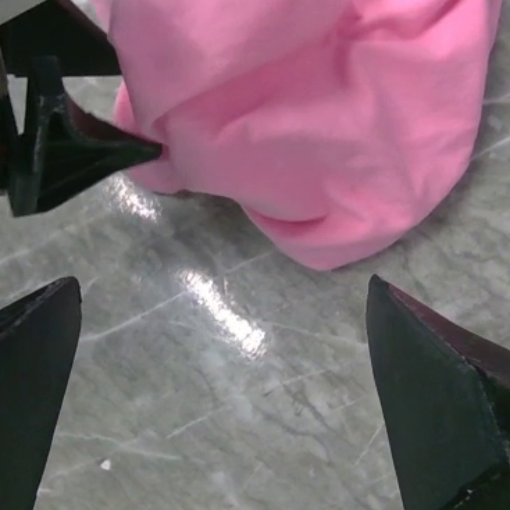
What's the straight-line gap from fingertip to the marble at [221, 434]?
0.208 meters.

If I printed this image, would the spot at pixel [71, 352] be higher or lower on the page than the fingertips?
Lower.

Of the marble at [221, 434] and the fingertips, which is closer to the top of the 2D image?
The fingertips.

